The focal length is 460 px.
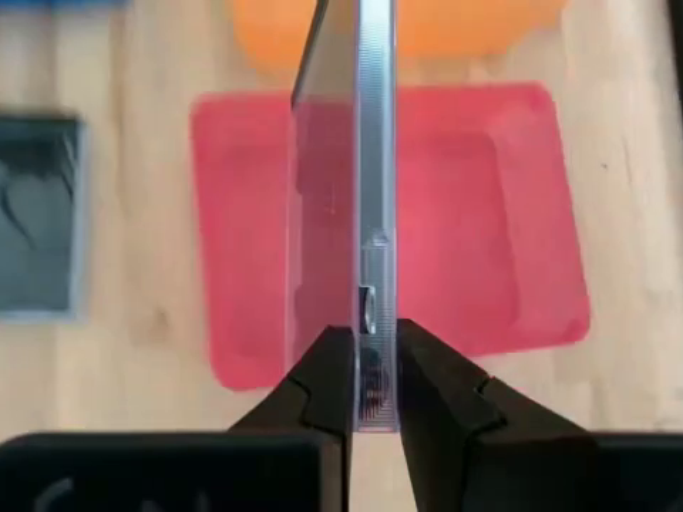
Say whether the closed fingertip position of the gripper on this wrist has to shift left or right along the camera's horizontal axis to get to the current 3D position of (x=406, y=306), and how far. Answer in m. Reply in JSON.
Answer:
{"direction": "right", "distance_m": 0.043}

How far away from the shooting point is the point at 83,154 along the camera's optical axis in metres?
0.328

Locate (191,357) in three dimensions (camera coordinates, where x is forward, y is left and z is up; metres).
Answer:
(0.326, 0.107, -0.073)

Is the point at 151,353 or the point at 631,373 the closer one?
the point at 151,353

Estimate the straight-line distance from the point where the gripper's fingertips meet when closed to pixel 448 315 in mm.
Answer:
269

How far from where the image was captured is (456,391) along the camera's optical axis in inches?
2.79

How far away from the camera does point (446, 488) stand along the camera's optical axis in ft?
0.223

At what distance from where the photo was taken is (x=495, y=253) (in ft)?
1.246

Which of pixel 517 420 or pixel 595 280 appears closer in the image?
pixel 517 420

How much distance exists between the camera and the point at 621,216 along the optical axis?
407 mm

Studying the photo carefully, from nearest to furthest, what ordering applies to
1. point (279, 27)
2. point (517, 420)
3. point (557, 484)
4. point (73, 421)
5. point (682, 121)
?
1. point (557, 484)
2. point (517, 420)
3. point (73, 421)
4. point (279, 27)
5. point (682, 121)

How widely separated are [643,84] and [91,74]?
472mm

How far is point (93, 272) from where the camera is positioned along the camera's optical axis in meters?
0.320

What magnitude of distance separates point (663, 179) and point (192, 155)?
40.7 cm

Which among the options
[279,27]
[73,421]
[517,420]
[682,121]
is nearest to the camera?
[517,420]

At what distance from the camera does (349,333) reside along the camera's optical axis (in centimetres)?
9.5

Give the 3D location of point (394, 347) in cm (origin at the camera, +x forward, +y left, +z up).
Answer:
(9.4, -1.1, -1.9)

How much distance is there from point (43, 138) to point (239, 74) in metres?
0.150

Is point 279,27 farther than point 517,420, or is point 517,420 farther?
point 279,27

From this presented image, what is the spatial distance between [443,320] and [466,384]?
0.298 meters

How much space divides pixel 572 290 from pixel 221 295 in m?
0.284

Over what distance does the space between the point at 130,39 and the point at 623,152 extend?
42.4 cm

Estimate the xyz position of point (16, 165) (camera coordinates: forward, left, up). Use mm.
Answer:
(312, 226, 63)

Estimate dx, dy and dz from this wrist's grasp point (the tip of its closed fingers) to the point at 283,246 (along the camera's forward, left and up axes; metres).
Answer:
(0.239, 0.051, 0.026)

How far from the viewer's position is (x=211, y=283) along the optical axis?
0.335 meters

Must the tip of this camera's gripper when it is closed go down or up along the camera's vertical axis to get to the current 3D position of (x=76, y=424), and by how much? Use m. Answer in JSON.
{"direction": "down", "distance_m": 0.095}

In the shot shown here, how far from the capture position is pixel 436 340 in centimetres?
9.4
